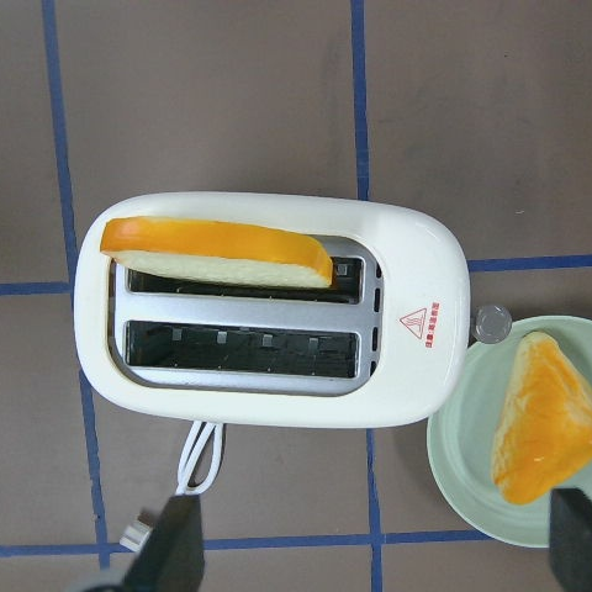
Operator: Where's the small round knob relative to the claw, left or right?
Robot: My answer: right.
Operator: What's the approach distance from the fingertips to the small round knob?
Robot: Approx. 17.8 centimeters.
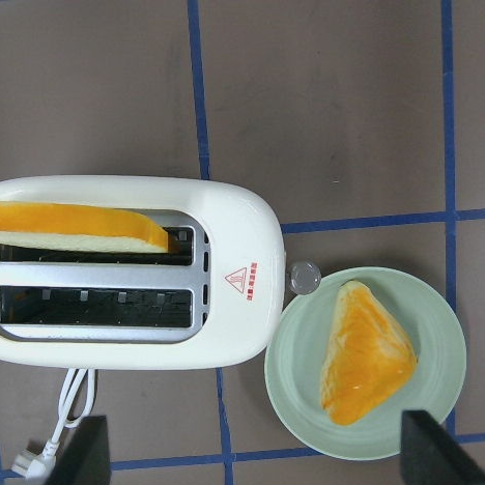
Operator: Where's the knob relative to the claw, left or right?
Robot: My answer: right.
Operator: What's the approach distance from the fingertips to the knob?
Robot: Approx. 18.0 centimeters.
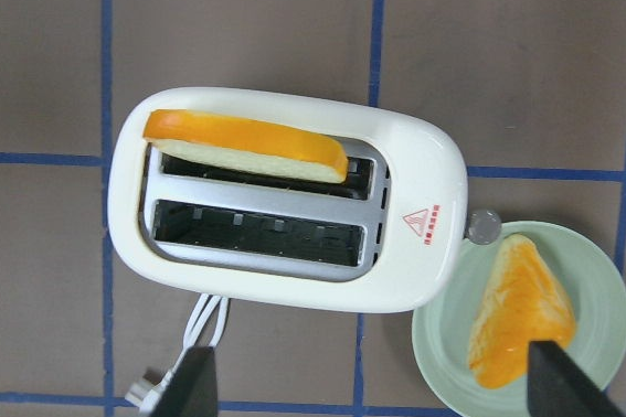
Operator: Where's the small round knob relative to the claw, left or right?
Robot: My answer: right.
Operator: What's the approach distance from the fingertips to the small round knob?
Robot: Approx. 17.4 centimeters.
